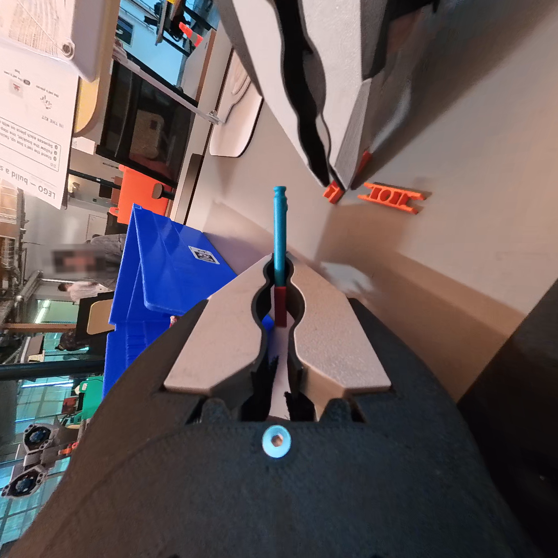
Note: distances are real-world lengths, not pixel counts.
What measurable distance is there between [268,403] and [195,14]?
4761mm

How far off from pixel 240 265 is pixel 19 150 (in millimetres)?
291

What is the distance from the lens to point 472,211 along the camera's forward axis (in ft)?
0.34

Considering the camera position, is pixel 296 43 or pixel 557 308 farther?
pixel 296 43

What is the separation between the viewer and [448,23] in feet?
0.41

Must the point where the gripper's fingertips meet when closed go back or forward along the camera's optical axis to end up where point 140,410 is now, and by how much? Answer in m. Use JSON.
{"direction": "back", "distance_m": 0.093}

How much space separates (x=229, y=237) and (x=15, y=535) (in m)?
7.55

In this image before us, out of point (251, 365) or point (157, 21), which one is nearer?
point (251, 365)

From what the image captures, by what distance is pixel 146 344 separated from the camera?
378 millimetres

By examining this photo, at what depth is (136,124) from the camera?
1.05m

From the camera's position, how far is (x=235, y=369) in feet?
0.22

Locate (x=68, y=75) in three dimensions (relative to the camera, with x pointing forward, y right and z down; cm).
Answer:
(24.0, -21.6, -20.8)

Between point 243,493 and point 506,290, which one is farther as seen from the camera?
point 506,290

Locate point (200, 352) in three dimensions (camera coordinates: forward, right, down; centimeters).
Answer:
(7.3, -2.5, 2.3)

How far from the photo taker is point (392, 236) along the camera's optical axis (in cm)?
13.2

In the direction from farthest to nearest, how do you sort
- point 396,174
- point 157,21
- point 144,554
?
point 157,21
point 396,174
point 144,554

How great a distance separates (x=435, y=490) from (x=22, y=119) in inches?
17.42

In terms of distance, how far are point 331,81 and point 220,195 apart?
0.27m

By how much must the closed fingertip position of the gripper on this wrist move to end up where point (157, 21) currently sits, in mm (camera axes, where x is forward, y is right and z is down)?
(4105, -2206, -4674)

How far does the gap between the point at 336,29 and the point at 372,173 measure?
0.07 m

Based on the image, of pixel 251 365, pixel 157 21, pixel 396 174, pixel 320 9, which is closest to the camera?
pixel 251 365

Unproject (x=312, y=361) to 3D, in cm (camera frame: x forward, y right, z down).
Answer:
(7.0, 1.0, 2.5)

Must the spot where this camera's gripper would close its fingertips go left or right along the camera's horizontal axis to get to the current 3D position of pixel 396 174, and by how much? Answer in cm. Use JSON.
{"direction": "right", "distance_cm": 6.8}

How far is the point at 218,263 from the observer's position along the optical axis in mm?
278

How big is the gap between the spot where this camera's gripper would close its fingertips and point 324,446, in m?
0.12

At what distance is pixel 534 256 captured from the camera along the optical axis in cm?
8.7

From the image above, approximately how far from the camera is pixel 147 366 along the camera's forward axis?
0.07m
